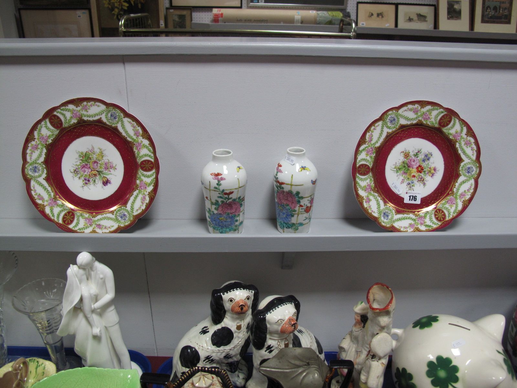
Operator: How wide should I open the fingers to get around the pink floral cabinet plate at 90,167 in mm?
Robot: 245
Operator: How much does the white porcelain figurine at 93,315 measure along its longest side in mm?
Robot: 210
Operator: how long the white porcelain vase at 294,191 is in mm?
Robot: 155
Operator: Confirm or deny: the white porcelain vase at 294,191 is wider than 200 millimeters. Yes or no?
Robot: No.
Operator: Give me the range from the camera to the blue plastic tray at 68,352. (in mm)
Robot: 1068
